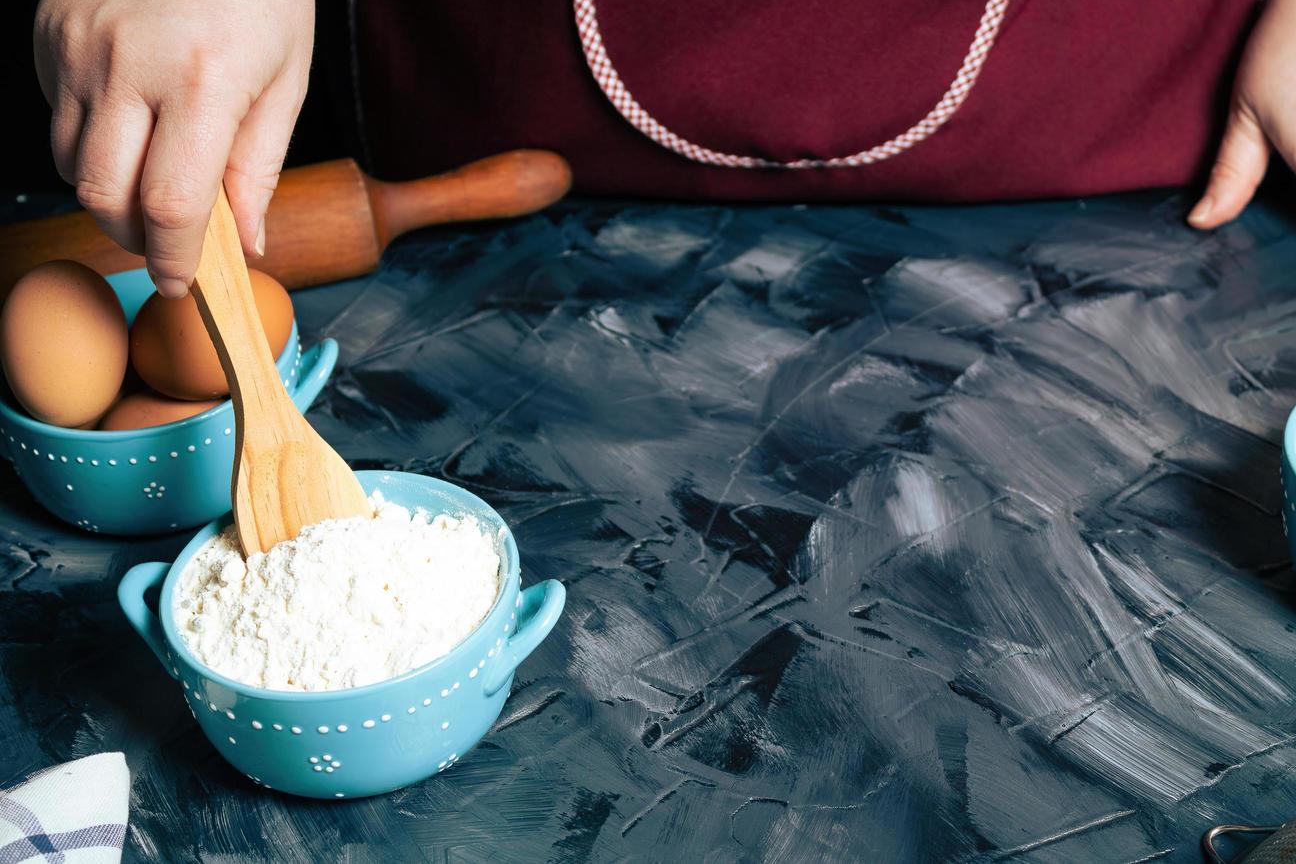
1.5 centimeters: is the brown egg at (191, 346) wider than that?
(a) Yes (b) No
(a)
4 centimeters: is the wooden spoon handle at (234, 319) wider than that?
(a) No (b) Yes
(a)
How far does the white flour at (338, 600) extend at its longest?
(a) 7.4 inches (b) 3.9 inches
(b)
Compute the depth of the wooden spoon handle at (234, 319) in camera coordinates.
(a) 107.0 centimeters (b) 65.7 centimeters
(b)
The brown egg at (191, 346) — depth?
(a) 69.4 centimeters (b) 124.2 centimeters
(a)
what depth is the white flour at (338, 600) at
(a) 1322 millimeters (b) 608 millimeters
(b)
